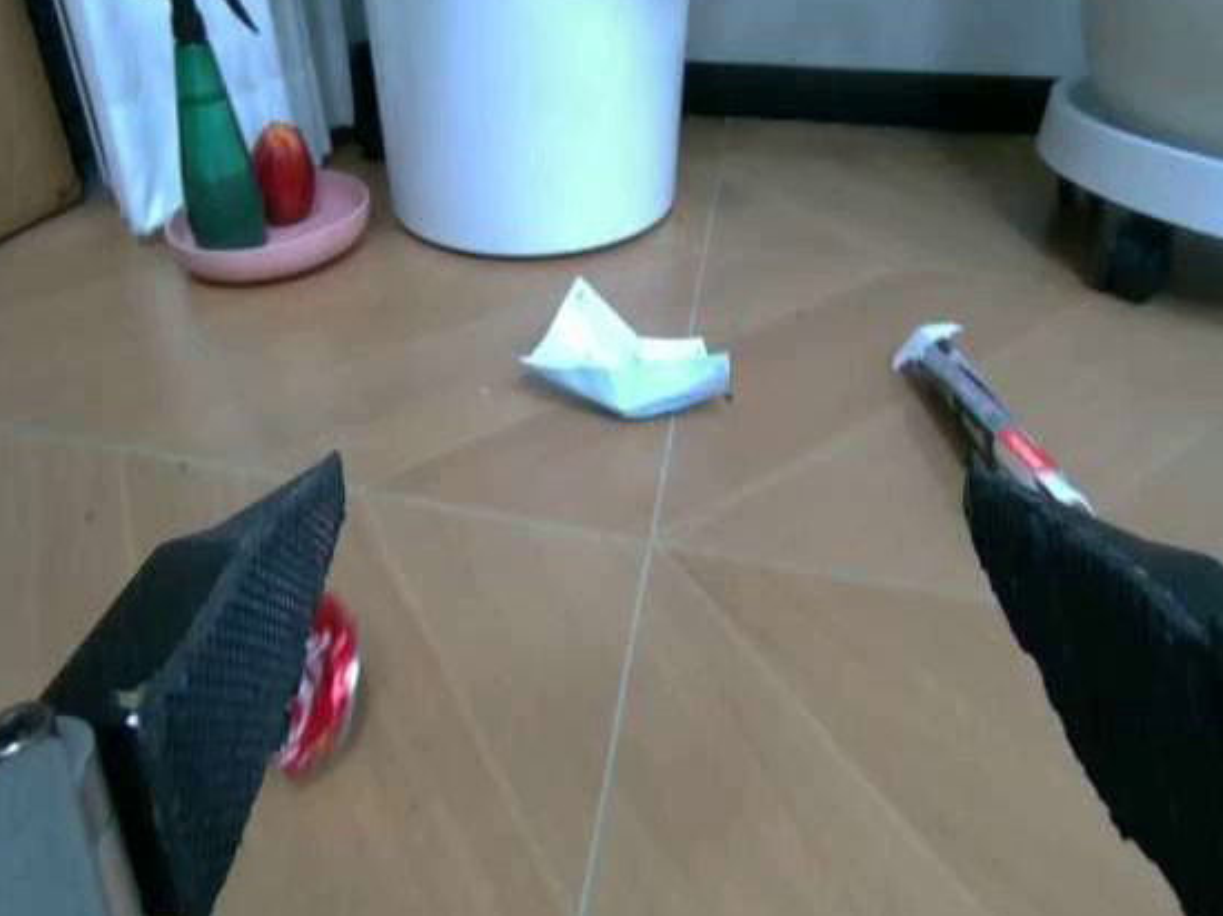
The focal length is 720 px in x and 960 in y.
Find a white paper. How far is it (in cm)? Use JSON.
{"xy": [590, 354], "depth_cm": 60.7}
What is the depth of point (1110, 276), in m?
0.70
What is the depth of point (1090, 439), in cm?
55.6
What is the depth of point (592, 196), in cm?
75.2
